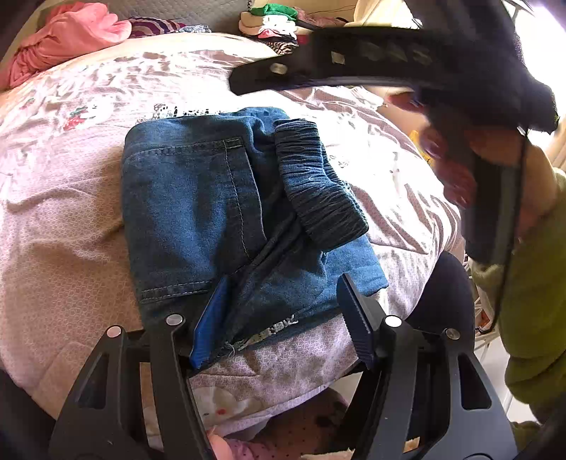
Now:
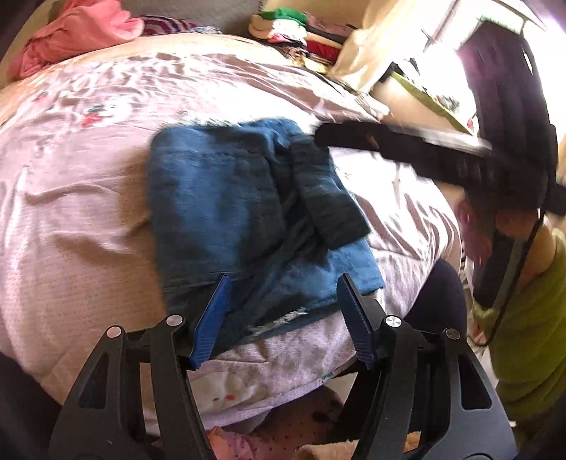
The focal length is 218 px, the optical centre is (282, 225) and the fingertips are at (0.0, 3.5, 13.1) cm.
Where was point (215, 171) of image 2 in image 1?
[191, 167]
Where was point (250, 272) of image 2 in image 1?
[233, 279]
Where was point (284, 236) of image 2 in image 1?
[267, 238]
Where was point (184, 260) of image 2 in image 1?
[159, 268]
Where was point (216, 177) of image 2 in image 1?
[192, 174]
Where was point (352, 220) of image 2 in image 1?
[345, 216]
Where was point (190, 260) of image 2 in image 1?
[166, 268]
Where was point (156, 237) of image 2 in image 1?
[130, 243]
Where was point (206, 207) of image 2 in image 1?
[181, 208]
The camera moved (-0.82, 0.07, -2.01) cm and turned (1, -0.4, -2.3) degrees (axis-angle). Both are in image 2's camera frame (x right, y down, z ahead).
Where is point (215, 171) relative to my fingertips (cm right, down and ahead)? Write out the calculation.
Same point in image 1: (191, 167)
Lens distortion: too large to triangulate
Estimated depth ≈ 14.9 cm
Right of the camera ≈ -4.8 cm
Down from the camera ≈ -3.9 cm
Offset = (right, down, depth) - fingertips = (-4.8, -3.9, 14.9) - (0.0, 3.5, 13.1) = (-4.8, -7.4, 1.8) cm
Between the fingers? no
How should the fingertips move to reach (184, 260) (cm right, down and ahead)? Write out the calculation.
Same point in image 1: (159, 268)
Lens distortion: too large to triangulate
Estimated depth ≈ 11.8 cm
Right of the camera ≈ -5.7 cm
Down from the camera ≈ 2.1 cm
Offset = (right, down, depth) - fingertips = (-5.7, 2.1, 11.8) - (0.0, 3.5, 13.1) = (-5.7, -1.4, -1.3) cm
Between the fingers? no
